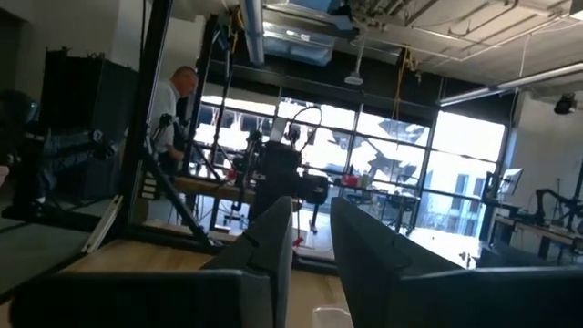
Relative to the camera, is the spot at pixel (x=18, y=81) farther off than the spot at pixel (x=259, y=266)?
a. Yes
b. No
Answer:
a. Yes
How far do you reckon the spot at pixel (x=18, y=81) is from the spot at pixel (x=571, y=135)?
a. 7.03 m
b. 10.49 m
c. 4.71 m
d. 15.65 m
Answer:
a. 7.03 m
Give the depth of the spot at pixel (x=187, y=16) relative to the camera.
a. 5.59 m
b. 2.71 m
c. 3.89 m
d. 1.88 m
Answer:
c. 3.89 m
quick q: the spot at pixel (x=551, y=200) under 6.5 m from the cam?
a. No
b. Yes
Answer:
b. Yes
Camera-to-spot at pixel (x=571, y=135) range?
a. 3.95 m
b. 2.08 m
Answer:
a. 3.95 m
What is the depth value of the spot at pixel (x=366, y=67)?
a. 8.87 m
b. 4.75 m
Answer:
b. 4.75 m
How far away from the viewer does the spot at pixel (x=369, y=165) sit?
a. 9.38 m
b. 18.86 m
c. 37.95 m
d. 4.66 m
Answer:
d. 4.66 m
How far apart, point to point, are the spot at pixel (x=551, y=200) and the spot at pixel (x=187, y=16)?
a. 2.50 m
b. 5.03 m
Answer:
b. 5.03 m
